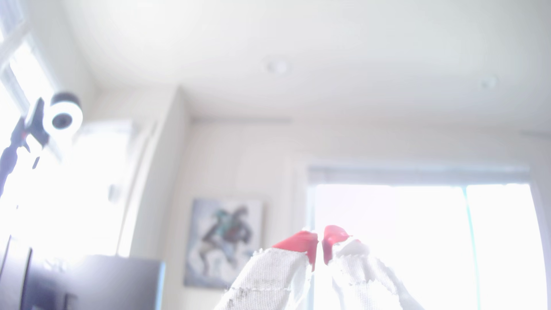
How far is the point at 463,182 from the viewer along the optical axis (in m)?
1.482

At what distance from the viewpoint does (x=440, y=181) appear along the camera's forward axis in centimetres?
148.8

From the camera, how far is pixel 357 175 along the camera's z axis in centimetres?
149.5

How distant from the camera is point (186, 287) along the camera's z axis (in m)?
1.188
